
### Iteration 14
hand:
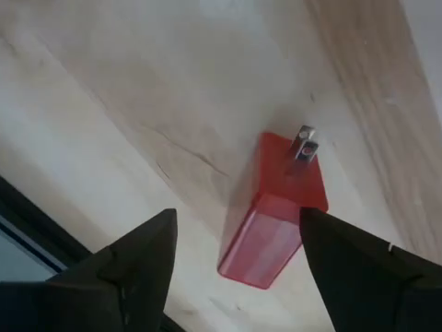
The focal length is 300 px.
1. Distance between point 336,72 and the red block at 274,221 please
About 7.1 cm, straight-line.
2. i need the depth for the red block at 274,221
It's roughly 11.7 cm from the lens.
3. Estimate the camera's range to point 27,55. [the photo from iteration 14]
Estimated at 14.4 cm.

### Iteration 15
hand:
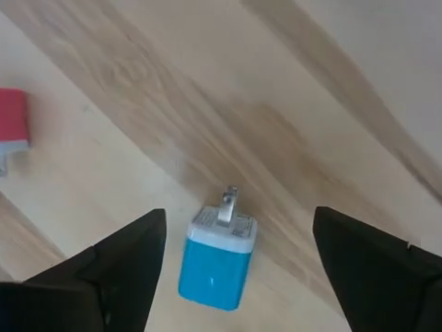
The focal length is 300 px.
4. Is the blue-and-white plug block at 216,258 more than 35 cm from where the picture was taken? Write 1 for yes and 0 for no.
0

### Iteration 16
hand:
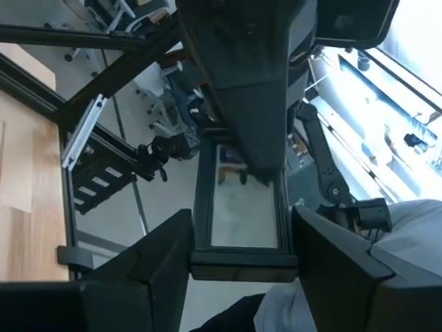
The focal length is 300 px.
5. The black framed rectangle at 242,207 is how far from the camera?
Estimated at 10.4 cm.
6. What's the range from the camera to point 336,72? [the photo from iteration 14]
About 13.1 cm.
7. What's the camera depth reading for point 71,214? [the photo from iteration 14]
Maybe 20.8 cm.
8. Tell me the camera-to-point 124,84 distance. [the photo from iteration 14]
Approximately 14.6 cm.
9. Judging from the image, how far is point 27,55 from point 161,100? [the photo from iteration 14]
6.9 cm or so.
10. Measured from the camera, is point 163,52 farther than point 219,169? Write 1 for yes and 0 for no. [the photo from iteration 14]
0
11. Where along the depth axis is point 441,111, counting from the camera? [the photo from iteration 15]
Somewhere near 15.4 cm.
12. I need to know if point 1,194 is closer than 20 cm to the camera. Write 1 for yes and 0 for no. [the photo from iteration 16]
0
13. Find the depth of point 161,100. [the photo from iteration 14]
14.9 cm.
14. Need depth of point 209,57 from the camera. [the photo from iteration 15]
It's about 16.3 cm away.
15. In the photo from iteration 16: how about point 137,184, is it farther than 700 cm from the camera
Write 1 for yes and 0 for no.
0
